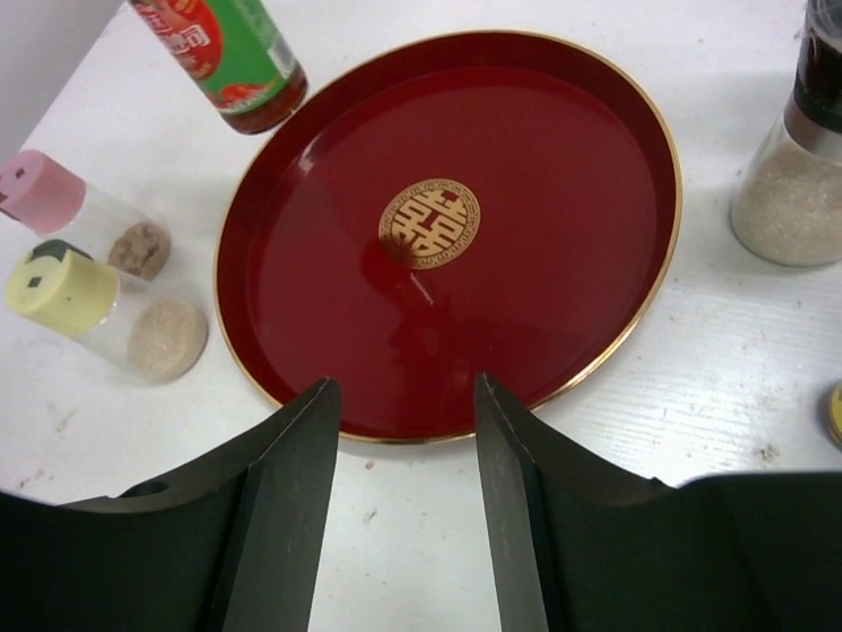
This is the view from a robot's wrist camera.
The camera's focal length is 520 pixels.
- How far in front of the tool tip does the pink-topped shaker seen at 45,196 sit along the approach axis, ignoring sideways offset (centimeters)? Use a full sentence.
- Moving straight along its axis, the tool tip reaches the level of the pink-topped shaker seen at 45,196 after 20 centimeters.
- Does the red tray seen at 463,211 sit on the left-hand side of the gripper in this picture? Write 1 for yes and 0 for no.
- 0
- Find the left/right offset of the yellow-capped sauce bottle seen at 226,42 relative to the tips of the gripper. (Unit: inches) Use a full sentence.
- The off-center distance of the yellow-capped sauce bottle seen at 226,42 from the gripper centerline is 4 inches to the left.
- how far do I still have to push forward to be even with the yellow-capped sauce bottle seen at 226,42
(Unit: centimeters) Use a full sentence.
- Along where the gripper points, the separation between its tips and the yellow-capped sauce bottle seen at 226,42 is 19 centimeters.
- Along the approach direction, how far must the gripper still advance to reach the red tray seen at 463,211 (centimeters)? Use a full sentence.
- Along the gripper's pointing direction, the red tray seen at 463,211 lies ahead of the fingertips by 19 centimeters.
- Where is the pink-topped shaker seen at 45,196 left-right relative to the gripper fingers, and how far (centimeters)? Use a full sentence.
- The sideways correction needed to align the end effector with the pink-topped shaker seen at 45,196 is 24 centimeters to the left.
